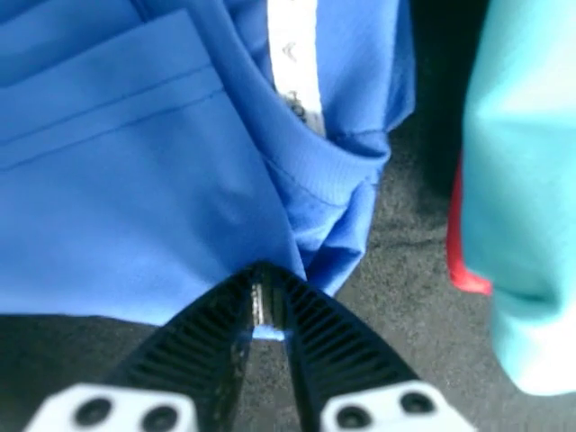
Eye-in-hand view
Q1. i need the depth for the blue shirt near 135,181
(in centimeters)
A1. 12.2 cm.

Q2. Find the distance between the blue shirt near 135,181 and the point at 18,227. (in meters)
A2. 0.042 m.

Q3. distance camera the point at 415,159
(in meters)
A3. 0.124 m.

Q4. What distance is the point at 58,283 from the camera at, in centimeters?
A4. 13.7 cm.

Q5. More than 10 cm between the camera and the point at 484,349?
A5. Yes.

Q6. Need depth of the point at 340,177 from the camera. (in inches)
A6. 4.3 in.

